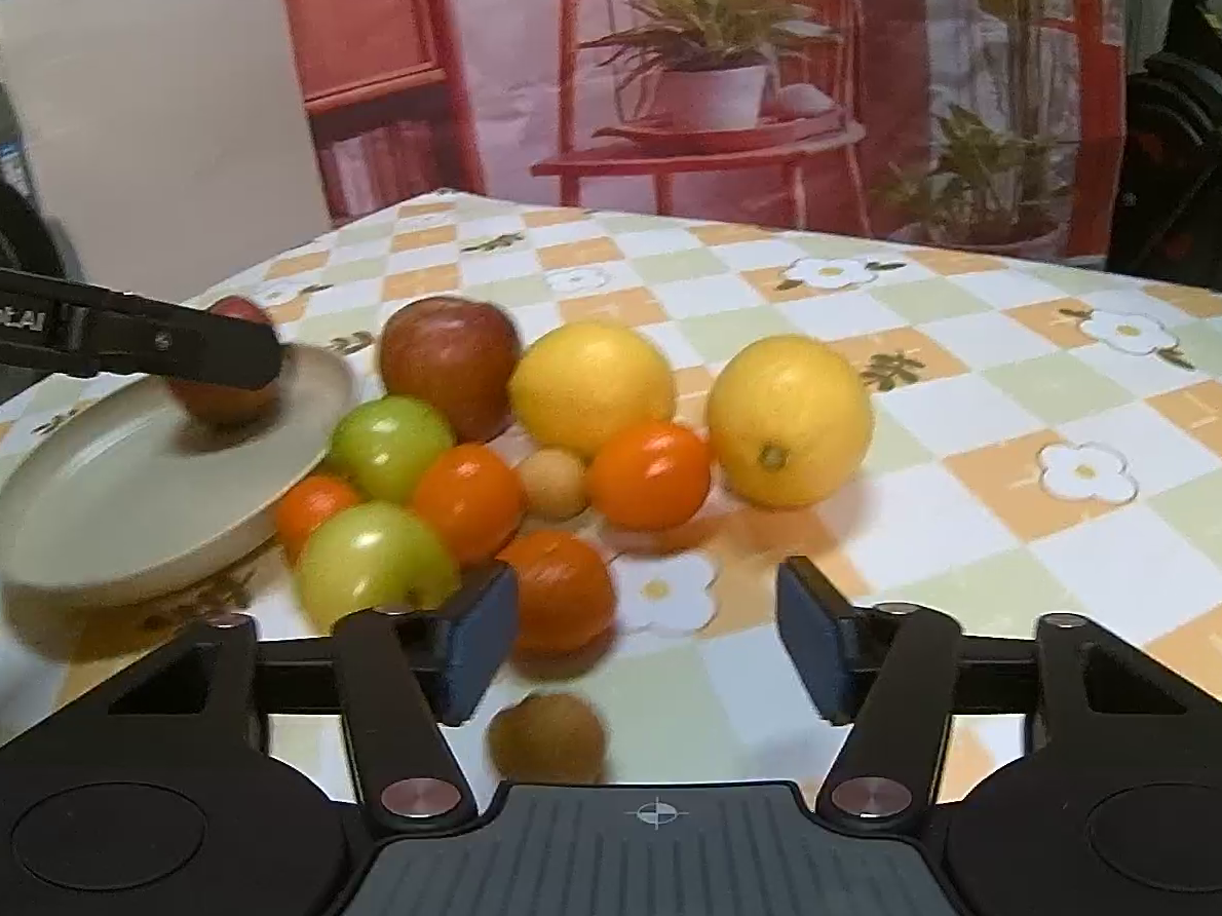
If this scene were split into depth-ordered layers for compositing, would the layer for the red apple at <234, 410> sit below the layer for the green apple at <377, 554>?
A. yes B. no
Answer: A
Rotating the picture 90 degrees counterclockwise, which would sit farther left, the red apple at <234, 410> or the green apple at <377, 554>?
A. the green apple B. the red apple
Answer: B
If the items were listed from top to bottom as they appear in the image, would the yellow citrus fruit at <788, 410> come after the green apple at <377, 554>?
A. yes B. no
Answer: B
To line the green apple at <377, 554> up horizontally with the yellow citrus fruit at <788, 410> in the image, which way should it not slide, left or right?
A. right B. left
Answer: B
Pulled directly away from the camera, would the green apple at <377, 554> lead the way ahead of the red apple at <234, 410>?
A. no B. yes
Answer: A
After trading the spots of the yellow citrus fruit at <788, 410> and the green apple at <377, 554>, which way would the yellow citrus fruit at <788, 410> have moved in the picture, left or right?
A. right B. left
Answer: B
